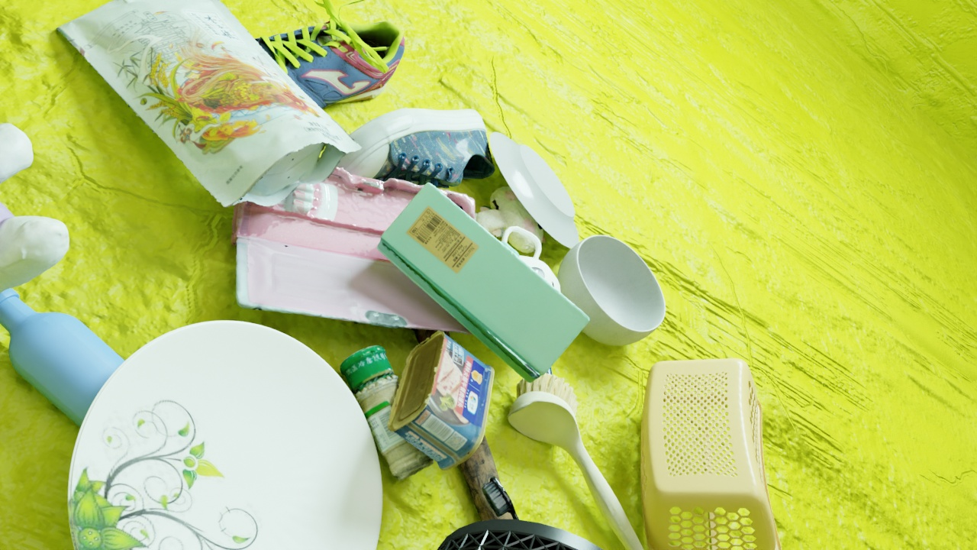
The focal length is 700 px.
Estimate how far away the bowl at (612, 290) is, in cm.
81.6
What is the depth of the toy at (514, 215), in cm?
81.6
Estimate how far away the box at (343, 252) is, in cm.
64.2
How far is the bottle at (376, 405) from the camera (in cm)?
58.4
